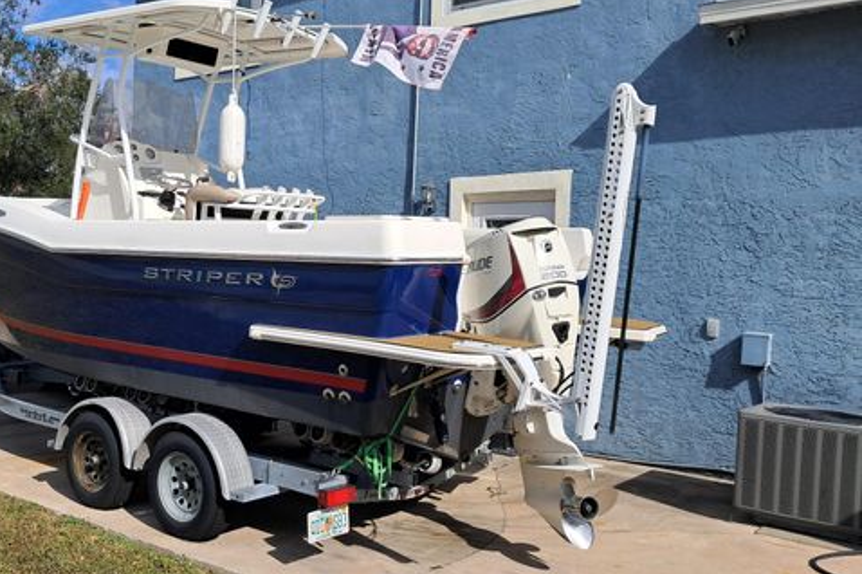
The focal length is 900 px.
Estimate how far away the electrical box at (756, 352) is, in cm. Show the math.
Endpoints: (756, 331), (756, 368)
Physical span ≈ 28.0 cm
Span in pixels = 368 - 331 = 37 px
Distance from the camera = focal length · physical span / span in pixels = 900 · 28.0 / 37 = 681.1 cm
